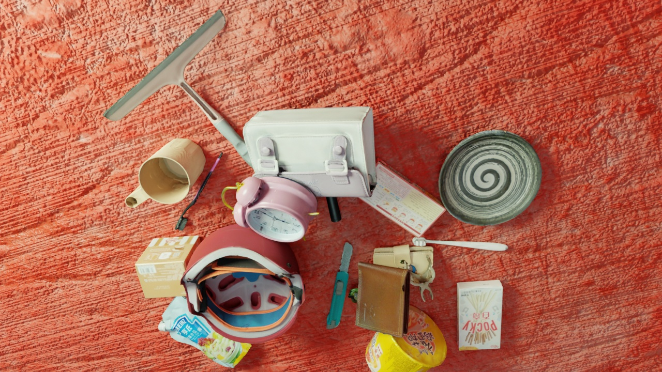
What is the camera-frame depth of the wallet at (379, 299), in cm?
87.3
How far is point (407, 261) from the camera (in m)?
0.904
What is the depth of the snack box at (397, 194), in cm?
85.6
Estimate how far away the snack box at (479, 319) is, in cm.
95.7
